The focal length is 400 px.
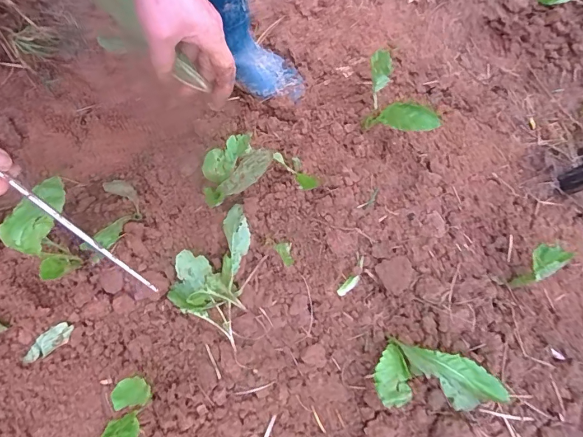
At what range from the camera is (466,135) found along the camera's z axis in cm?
78.0

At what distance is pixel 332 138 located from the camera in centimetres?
65.4

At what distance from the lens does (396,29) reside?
84.8cm

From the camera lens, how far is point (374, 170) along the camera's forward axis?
653mm

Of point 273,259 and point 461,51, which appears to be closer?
point 273,259

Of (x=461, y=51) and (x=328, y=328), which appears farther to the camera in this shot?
(x=461, y=51)

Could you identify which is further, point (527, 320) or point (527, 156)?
point (527, 156)

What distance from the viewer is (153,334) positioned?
54.8 cm

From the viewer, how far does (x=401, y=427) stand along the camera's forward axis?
581 mm

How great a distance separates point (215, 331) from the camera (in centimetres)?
55.5

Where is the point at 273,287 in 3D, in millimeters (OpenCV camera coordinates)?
(-28, 94, 576)

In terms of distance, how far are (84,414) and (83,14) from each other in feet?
2.00

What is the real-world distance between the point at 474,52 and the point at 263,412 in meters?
0.81

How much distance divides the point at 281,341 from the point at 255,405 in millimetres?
85

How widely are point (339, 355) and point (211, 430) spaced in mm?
192

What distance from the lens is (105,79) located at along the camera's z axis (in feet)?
2.12

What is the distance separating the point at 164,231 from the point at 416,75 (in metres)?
0.58

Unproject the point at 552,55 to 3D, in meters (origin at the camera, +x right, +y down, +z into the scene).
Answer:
(0.545, -0.346, 0.856)

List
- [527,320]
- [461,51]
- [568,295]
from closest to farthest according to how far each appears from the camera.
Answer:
[527,320]
[568,295]
[461,51]

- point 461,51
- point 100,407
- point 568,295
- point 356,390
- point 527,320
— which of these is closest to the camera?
point 100,407

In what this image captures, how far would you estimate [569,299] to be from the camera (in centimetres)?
76.1

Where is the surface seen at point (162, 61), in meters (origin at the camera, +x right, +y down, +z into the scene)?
(-0.116, -0.141, 0.335)

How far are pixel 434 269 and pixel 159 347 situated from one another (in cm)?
40.9
